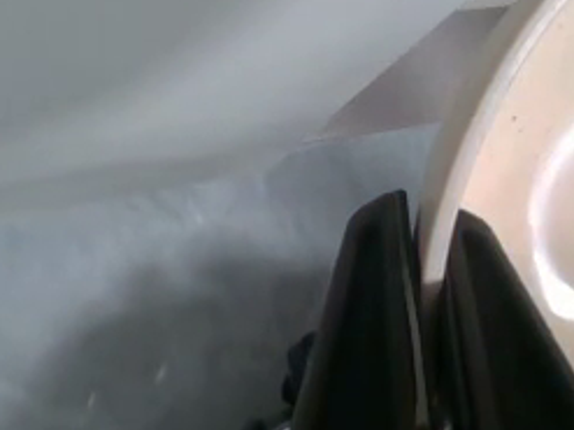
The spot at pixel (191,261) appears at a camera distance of 72 cm.
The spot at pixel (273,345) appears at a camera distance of 76 cm.
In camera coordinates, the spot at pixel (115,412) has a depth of 71 cm.
